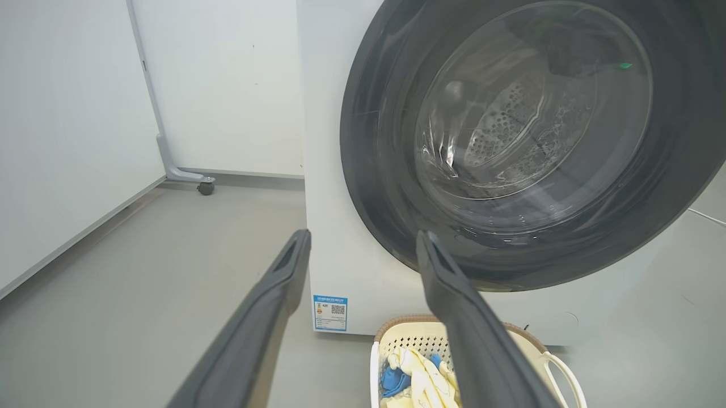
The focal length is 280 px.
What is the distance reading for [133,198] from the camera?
89.2cm

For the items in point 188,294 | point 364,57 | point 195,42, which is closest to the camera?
point 364,57

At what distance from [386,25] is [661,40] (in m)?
0.289

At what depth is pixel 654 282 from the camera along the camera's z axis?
78.1 centimetres

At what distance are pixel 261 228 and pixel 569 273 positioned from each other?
0.804 m

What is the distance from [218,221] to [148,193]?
0.384 metres

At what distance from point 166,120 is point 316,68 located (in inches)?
36.55

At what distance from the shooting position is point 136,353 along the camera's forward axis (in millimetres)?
534

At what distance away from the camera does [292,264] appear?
3.60 inches

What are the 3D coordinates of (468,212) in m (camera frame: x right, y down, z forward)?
(0.163, 0.021, 0.423)

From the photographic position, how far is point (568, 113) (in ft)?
1.175

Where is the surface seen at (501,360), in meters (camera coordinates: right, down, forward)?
(0.029, 0.034, 0.058)

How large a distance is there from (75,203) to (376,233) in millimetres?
827

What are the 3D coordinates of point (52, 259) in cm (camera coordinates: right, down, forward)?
(-77.0, 15.0, 65.6)

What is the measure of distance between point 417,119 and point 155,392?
635 mm

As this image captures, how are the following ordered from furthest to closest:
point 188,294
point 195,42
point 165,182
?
point 165,182 → point 195,42 → point 188,294

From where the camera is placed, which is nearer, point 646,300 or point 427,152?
point 427,152

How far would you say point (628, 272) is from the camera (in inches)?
18.08

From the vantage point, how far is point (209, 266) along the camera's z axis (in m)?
0.747

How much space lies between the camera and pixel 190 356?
1.757 feet

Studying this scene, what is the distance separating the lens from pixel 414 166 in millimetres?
373

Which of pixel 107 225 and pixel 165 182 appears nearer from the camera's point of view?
pixel 107 225

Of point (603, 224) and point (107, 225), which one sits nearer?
point (603, 224)
